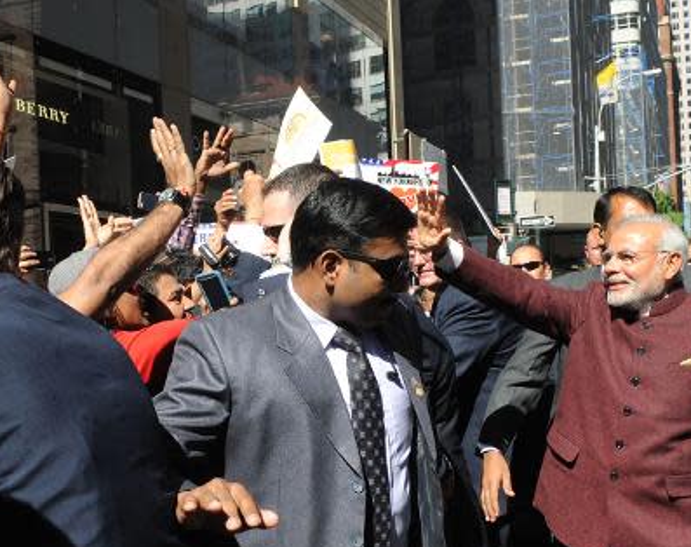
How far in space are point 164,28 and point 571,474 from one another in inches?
498

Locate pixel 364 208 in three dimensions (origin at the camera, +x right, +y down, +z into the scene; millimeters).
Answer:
(56, -190, 3192)

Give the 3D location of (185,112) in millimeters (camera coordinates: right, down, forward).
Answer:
(-2351, -2351, 16039)

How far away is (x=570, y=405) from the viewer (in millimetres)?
4385

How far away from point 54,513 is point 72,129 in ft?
38.4

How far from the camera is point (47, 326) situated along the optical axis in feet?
7.44

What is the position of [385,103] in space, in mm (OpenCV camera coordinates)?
(994, -4192, 27127)

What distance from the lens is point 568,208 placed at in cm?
4706

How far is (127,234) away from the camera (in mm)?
3218

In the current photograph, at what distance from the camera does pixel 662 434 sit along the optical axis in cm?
403

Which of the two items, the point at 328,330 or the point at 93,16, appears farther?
the point at 93,16

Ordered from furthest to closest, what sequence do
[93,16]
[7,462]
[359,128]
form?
[359,128] > [93,16] > [7,462]

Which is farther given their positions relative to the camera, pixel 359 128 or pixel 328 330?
pixel 359 128

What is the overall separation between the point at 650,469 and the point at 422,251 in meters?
1.21

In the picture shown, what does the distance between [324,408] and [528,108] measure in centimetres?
4475

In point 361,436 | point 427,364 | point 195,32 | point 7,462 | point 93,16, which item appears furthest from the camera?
point 195,32

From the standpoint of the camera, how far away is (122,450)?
2266 mm

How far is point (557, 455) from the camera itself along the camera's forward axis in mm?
4356

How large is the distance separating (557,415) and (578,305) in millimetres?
468

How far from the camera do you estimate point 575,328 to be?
4.52 m

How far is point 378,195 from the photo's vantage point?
3240 millimetres

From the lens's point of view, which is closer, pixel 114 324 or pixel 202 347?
pixel 202 347

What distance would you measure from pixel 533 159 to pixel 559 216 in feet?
9.06
